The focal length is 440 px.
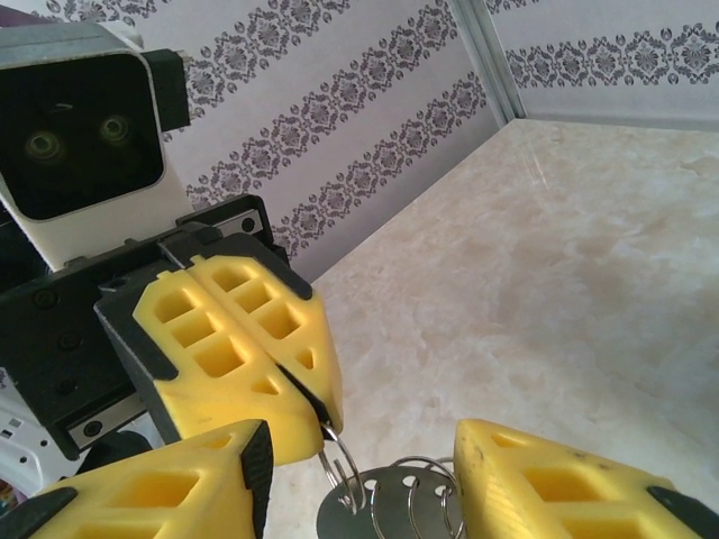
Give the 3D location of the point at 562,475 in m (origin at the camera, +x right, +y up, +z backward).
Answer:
(0.033, -0.033, -0.071)

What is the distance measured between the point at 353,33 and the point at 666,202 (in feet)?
1.645

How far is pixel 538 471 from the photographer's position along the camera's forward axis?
70 mm

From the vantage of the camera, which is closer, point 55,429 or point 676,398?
point 55,429

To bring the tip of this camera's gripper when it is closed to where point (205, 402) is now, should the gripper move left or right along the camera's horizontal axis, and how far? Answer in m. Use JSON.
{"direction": "left", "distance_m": 0.037}

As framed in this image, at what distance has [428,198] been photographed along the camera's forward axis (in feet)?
2.446

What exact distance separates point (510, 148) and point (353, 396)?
47.8 centimetres

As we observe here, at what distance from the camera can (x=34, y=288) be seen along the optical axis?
12.6cm

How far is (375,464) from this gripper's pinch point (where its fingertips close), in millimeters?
356

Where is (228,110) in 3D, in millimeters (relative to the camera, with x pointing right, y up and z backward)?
(-196, 245, -658)

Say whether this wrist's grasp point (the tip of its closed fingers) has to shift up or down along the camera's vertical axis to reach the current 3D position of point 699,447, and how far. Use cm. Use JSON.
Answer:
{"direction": "down", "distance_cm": 8.0}

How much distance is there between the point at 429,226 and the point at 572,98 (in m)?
0.306

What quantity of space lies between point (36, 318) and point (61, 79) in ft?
0.219

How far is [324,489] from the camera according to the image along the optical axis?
16.93 inches

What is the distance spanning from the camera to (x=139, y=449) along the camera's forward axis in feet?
1.479

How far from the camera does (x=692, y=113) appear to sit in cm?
54.3

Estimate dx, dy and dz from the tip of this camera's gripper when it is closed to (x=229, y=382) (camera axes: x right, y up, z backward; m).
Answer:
(-0.032, 0.009, -0.013)

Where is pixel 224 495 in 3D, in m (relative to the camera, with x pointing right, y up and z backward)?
(-0.020, -0.033, -0.066)

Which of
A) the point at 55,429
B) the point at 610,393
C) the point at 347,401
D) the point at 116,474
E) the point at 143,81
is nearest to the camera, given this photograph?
the point at 116,474

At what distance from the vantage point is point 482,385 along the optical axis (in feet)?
1.375

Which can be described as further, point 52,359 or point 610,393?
point 610,393

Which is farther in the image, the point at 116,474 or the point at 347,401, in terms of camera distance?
the point at 347,401

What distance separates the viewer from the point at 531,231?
54.0 cm

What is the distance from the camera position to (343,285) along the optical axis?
0.689 meters

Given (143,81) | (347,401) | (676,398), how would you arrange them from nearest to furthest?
(143,81), (676,398), (347,401)

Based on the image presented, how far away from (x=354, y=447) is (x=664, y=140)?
0.509m

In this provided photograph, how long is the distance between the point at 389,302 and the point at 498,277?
0.490ft
